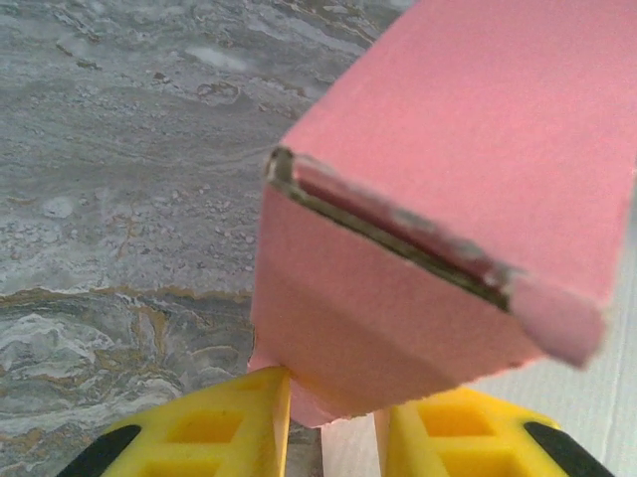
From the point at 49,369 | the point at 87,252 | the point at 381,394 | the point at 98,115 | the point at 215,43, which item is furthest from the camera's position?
the point at 215,43

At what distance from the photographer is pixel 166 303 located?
0.148m

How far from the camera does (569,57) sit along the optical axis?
0.053 meters

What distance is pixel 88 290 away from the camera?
0.472 ft

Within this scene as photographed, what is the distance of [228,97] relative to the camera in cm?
20.2

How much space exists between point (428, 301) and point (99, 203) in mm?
158

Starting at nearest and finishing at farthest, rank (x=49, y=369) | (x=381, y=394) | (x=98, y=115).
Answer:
(x=381, y=394)
(x=49, y=369)
(x=98, y=115)

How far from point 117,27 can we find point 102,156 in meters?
0.087

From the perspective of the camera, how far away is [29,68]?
18.3cm

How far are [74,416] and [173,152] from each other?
113 mm

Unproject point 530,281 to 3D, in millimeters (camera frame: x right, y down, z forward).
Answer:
(20, 4, 38)

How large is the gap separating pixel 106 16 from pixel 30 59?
0.048m

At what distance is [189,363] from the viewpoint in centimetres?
14.1

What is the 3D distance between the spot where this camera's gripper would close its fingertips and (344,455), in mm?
62

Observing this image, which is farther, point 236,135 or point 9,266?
point 236,135

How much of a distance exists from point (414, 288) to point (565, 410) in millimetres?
166

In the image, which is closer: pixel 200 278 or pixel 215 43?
pixel 200 278

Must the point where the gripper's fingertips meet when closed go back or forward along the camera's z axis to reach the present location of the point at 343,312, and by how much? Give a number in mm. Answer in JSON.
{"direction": "back", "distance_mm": 37}

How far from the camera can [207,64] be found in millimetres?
210

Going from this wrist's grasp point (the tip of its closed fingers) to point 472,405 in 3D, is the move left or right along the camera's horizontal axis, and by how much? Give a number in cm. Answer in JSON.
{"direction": "right", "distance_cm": 2.5}

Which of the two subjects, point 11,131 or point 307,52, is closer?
point 11,131

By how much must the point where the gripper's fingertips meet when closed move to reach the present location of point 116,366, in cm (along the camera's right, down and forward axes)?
(-7.3, 0.9, 4.2)

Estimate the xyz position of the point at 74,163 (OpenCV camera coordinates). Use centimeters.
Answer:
(-10.7, -3.3, 16.6)

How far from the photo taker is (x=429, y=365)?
5.3cm

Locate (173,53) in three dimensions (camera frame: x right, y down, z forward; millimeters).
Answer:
(-80, -100, 208)

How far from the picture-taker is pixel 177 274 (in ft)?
0.506

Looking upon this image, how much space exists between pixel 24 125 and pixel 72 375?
113 millimetres
